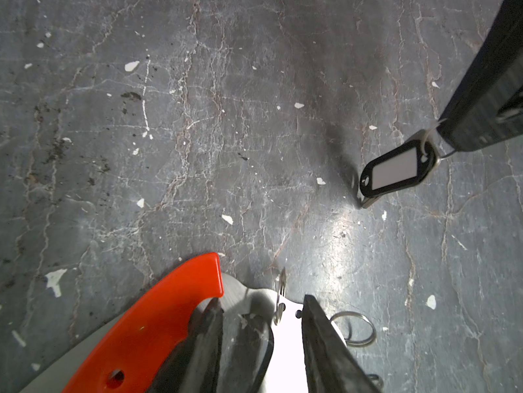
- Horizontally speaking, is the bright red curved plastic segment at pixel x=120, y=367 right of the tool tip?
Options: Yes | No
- No
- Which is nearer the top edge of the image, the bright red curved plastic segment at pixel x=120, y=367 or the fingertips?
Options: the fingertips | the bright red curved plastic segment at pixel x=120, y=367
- the fingertips
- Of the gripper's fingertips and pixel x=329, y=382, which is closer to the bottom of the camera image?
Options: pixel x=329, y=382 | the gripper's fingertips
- pixel x=329, y=382
